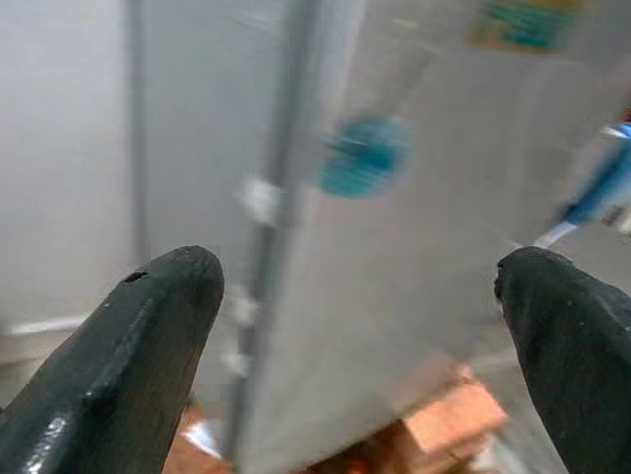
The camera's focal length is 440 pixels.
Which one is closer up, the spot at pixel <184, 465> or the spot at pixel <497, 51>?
the spot at pixel <497, 51>
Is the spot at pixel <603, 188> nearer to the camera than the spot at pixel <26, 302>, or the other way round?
the spot at pixel <26, 302>
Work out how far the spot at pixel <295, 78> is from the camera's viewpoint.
about 25 cm
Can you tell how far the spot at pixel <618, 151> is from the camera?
about 91 cm
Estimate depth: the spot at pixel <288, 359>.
about 39 cm
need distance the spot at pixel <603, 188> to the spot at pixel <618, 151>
about 9 cm
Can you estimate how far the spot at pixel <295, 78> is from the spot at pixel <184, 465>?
about 56 cm
